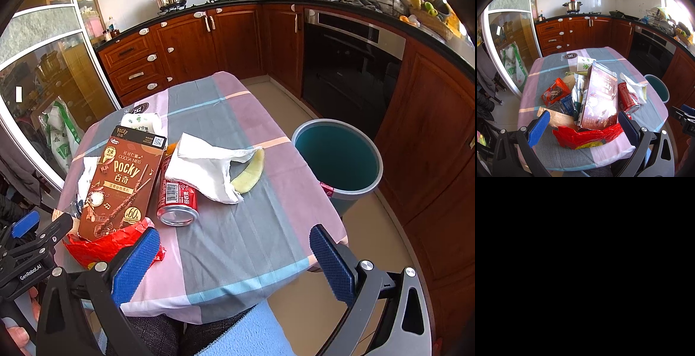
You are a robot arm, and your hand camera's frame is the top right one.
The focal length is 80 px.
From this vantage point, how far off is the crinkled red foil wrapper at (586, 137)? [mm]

Roughly 139 millimeters.

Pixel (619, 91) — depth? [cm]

Roughly 24.8 centimeters.

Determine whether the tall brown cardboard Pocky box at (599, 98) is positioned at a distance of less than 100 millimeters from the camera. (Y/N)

N

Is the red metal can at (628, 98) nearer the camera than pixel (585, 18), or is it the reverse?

Pretty sure it's the red metal can at (628, 98).

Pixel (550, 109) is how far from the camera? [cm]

Estimated at 19.1 centimeters.

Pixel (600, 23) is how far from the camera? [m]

Depth: 1.042 meters.

